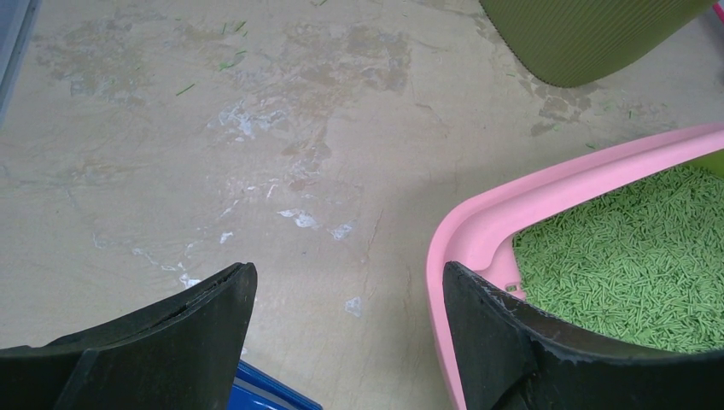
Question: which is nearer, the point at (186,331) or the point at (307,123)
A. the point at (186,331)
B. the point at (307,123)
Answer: A. the point at (186,331)

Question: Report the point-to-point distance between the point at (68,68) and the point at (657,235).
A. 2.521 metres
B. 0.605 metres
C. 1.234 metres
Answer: B. 0.605 metres

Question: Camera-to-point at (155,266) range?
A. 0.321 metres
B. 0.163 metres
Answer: A. 0.321 metres

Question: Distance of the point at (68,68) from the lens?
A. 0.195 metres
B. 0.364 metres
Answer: B. 0.364 metres

